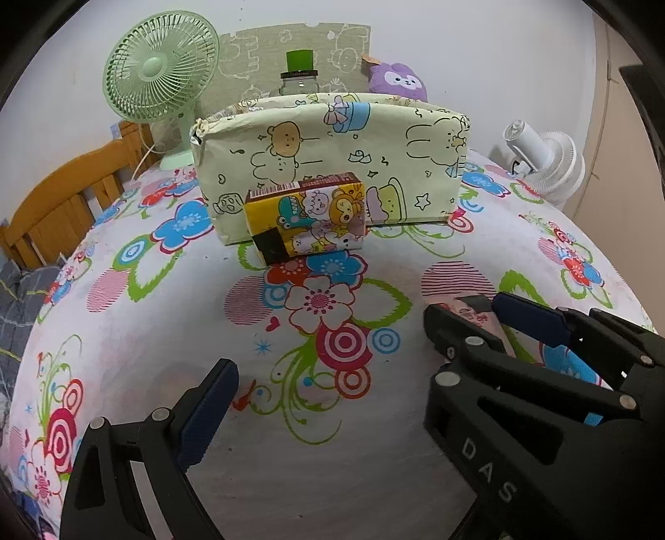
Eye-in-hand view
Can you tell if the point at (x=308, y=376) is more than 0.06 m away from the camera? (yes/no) Yes.
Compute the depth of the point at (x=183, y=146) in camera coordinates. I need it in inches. Looks like 15.6 in.
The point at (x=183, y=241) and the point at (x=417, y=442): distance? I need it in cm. roughly 23.1 cm
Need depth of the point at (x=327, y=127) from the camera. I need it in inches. Looks like 5.2 in.
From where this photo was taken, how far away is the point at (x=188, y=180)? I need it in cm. Its depth is about 31.0 cm.
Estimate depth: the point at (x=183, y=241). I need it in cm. The camera is 20.0 cm from the point at (x=183, y=241).
